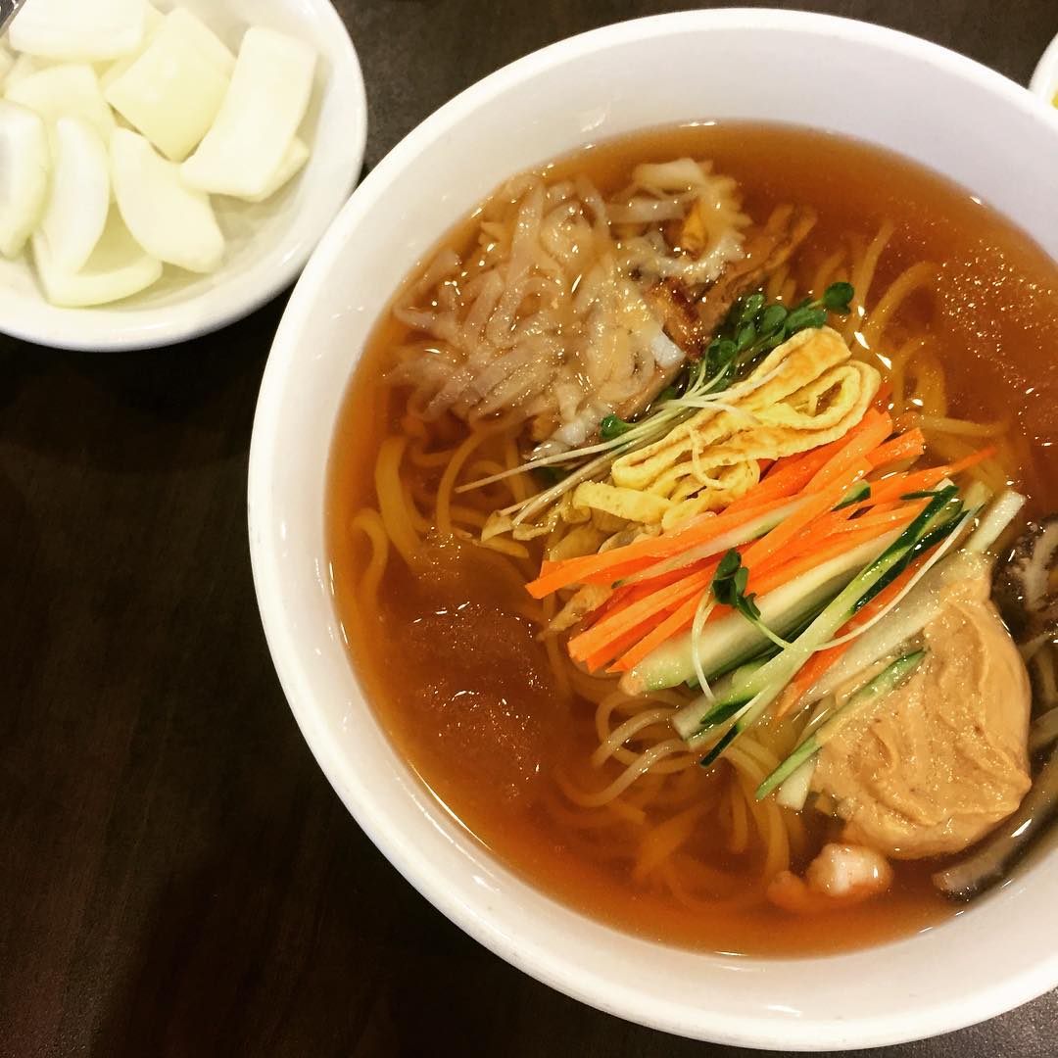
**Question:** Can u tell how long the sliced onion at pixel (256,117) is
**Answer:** About 3.7 centimetres.

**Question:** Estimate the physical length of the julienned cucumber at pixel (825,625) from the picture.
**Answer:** Maybe 7.2 centimetres.

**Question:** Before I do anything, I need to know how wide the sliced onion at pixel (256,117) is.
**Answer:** Just about 1.7 centimetres.

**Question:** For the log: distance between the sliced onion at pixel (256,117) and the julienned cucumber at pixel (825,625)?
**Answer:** approx 16.2 centimetres

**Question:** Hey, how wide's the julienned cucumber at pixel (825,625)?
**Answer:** Around 0.5 centimetres, I'd say.

